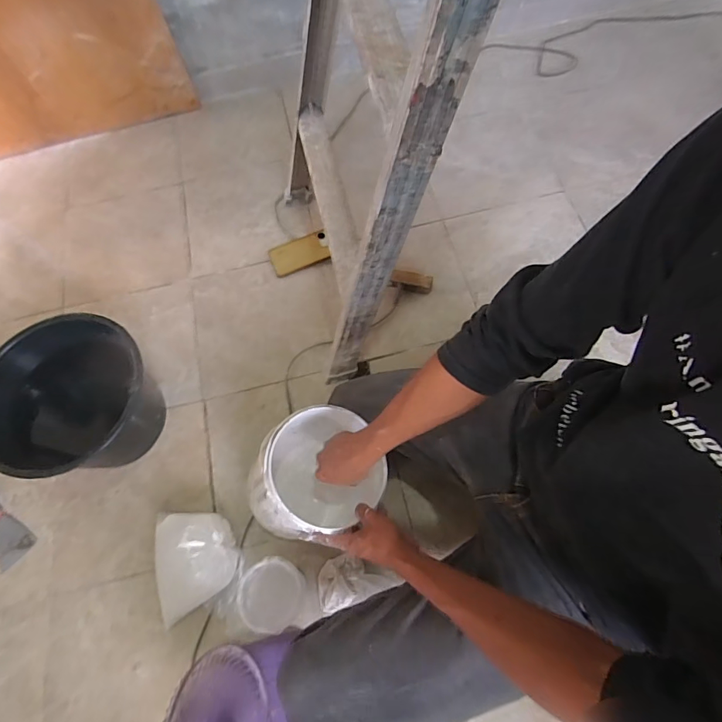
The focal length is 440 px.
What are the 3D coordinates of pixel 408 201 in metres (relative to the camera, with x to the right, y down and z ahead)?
(0.055, -0.185, 0.516)

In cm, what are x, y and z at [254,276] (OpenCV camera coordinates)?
(-24.0, -19.1, 100.2)

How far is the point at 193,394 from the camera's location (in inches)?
35.48

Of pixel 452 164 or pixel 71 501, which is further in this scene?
pixel 452 164

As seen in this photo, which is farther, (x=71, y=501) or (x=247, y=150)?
(x=247, y=150)

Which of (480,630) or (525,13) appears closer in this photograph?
(480,630)

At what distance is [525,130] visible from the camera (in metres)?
1.097

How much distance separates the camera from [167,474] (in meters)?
0.840

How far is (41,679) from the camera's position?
70.8 cm

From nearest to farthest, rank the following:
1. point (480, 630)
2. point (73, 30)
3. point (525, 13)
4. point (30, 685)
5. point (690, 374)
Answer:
1. point (690, 374)
2. point (480, 630)
3. point (30, 685)
4. point (73, 30)
5. point (525, 13)

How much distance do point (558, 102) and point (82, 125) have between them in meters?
1.219

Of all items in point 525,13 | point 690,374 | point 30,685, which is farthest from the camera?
point 525,13

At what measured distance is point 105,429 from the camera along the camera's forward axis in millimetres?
787

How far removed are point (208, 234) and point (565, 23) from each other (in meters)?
1.102

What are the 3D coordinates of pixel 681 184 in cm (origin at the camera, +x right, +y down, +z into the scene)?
(18.2, -10.0, 25.2)

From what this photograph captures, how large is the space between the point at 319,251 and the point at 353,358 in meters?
0.291

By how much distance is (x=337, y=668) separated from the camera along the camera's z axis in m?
0.475

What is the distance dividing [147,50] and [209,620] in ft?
4.109

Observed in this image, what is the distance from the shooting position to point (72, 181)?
1121 mm

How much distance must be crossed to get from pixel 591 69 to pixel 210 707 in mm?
1548

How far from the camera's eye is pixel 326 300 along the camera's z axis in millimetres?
961

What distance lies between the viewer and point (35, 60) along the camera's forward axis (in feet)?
3.322

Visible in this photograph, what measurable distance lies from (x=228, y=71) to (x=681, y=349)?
1.270 m
